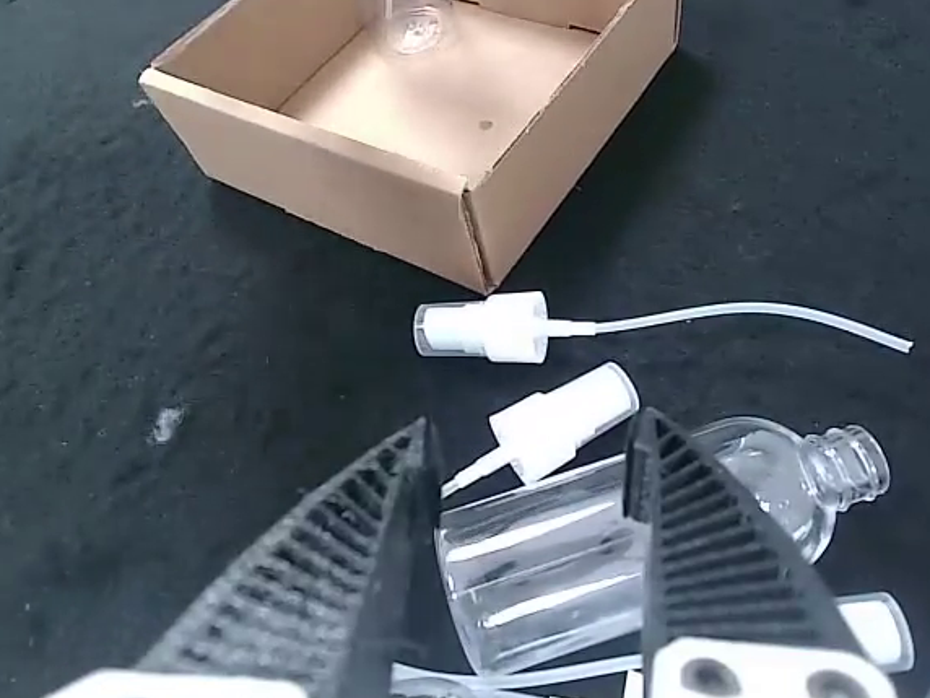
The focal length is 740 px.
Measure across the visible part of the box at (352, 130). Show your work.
True size ≈ 17.5 cm
Edges: (173, 130), (615, 130)
Apparent size = 615 − 173 = 442 px
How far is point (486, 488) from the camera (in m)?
0.222
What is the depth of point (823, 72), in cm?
29.8
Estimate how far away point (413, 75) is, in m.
0.336
